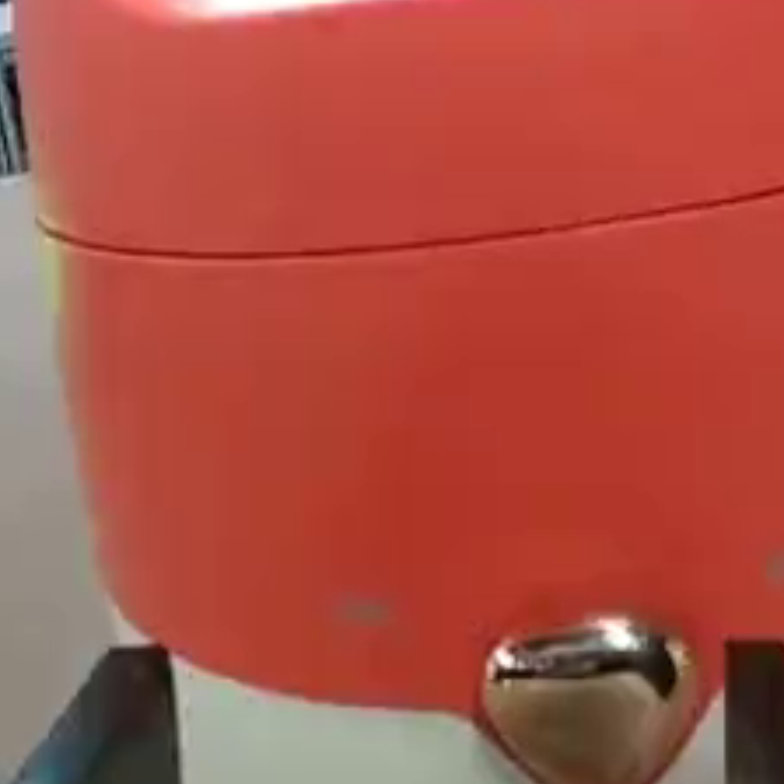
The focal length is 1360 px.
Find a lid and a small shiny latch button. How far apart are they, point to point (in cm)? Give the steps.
Lid: at (547, 78), depth: about 15.5 cm
Small shiny latch button: at (589, 708), depth: about 16.5 cm
Offset across the image: about 7.6 cm
Depth offset = 16.5 - 15.5 = 1.0 cm
Distance = sqrt(offset across the image^2 + depth offset^2) = sqrt(7.6^2 + 1.0^2) = 7.7 cm
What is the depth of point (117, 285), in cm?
18.0
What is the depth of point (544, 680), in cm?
16.4
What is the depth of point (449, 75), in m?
0.155
